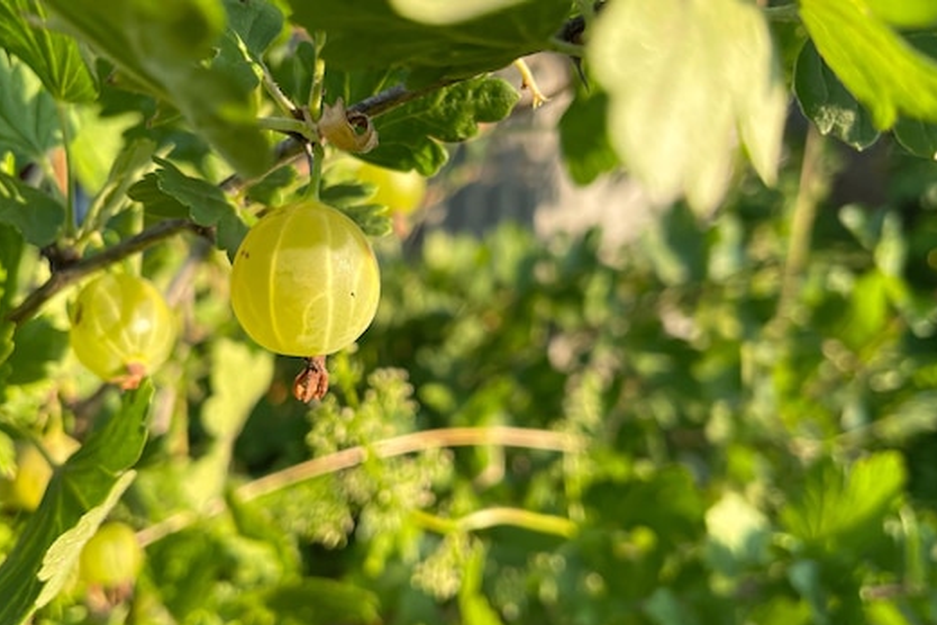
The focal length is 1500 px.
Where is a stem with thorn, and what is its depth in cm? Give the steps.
Pixel: (98, 265)
Edge pixels: (9, 312), (188, 220)
Apparent size = sqrt((188 - 9)^2 + (312 - 220)^2) = 201 px
True size ≈ 2.5 cm
Depth = focal length * true size / apparent size = 1500 * 2.5 / 201 = 18.7 cm
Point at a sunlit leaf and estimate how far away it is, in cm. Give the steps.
Pixel: (438, 123)
Edge pixels: (366, 159), (512, 87)
Apparent size = sqrt((512 - 366)^2 + (159 - 87)^2) = 163 px
True size ≈ 1.9 cm
Depth = focal length * true size / apparent size = 1500 * 1.9 / 163 = 17.5 cm
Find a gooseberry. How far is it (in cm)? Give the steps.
Pixel: (305, 280)
Edge pixels: (300, 355), (310, 200)
Apparent size = sqrt((310 - 300)^2 + (355 - 200)^2) = 155 px
True size ≈ 1.7 cm
Depth = focal length * true size / apparent size = 1500 * 1.7 / 155 = 16.5 cm
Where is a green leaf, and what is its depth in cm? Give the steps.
Pixel: (227, 413)
Edge pixels: (197, 507), (247, 346)
Apparent size = sqrt((247 - 197)^2 + (507 - 346)^2) = 169 px
True size ≈ 3.1 cm
Depth = focal length * true size / apparent size = 1500 * 3.1 / 169 = 27.5 cm
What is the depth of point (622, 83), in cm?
12.1
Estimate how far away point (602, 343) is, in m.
0.371
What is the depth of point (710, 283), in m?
0.371
